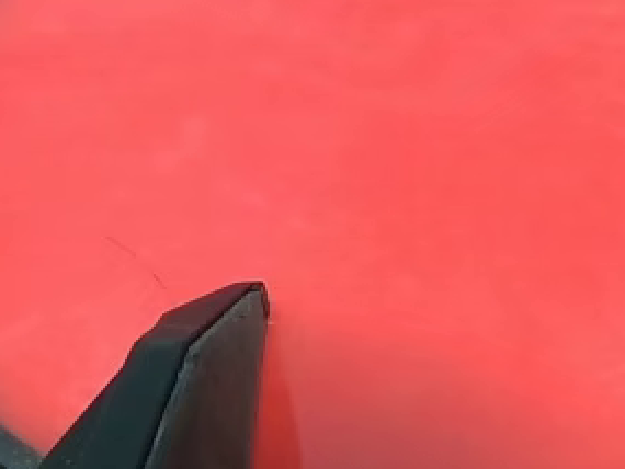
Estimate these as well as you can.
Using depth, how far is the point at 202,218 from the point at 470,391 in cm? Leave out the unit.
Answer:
5.3
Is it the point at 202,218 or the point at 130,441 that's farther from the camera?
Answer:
point at 202,218
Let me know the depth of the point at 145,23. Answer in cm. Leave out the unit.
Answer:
17.6
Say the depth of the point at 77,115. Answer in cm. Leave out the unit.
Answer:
16.4
